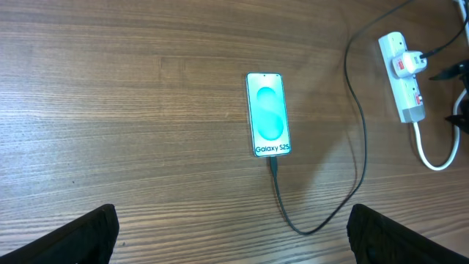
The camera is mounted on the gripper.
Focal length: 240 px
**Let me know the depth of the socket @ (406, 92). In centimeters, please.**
52.0cm

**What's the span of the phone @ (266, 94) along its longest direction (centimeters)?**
14.6cm

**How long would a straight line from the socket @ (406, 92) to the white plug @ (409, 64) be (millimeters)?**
62mm

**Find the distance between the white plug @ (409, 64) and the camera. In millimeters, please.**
489mm

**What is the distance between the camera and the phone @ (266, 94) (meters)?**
0.416m

